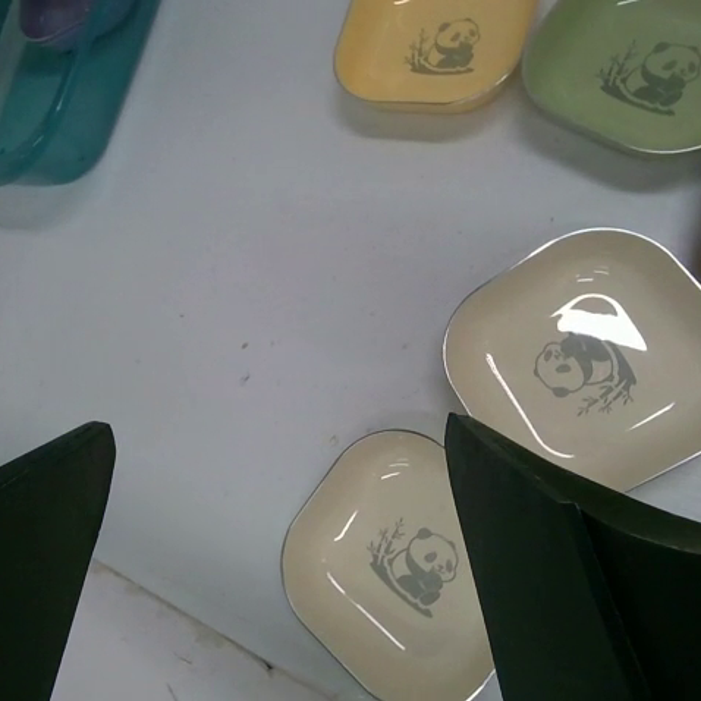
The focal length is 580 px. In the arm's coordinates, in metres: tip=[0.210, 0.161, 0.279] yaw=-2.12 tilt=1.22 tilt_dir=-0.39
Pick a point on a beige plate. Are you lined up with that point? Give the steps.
Beige plate: at (594, 352)
Spot straight below the gripper: (455, 494)
Error right in the image ≈ 0.093 m
Error up in the image ≈ 0.080 m
Image right, in the arm's axes = (cos(yaw), sin(yaw)) = (cos(-2.12), sin(-2.12)) = (-0.522, -0.853)
Image up, in the arm's axes = (-sin(yaw), cos(yaw)) = (0.853, -0.522)
Move = error right × image right + error up × image up = 0.093 × (-0.522, -0.853) + 0.080 × (0.853, -0.522) = (0.020, -0.121) m
Target = tip + move = (0.210, 0.161) + (0.020, -0.121) = (0.230, 0.040) m
Distance to move = √(0.020² + (-0.121)²) = 0.123 m
Lined up (within 0.02 m)? 0.123 ≥ 0.02, so no
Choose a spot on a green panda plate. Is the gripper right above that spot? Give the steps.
Green panda plate: at (656, 76)
Spot straight below the gripper: (455, 494)
Error right in the image ≈ 0.157 m
Error up in the image ≈ 0.258 m
Image right, in the arm's axes = (cos(yaw), sin(yaw)) = (cos(-2.12), sin(-2.12)) = (-0.522, -0.853)
Image up, in the arm's axes = (-sin(yaw), cos(yaw)) = (0.853, -0.522)
Move = error right × image right + error up × image up = 0.157 × (-0.522, -0.853) + 0.258 × (0.853, -0.522) = (0.138, -0.269) m
Target = tip + move = (0.210, 0.161) + (0.138, -0.269) = (0.348, -0.108) m
Distance to move = √(0.138² + (-0.269)²) = 0.302 m
Lined up (within 0.02 m)? 0.302 ≥ 0.02, so no
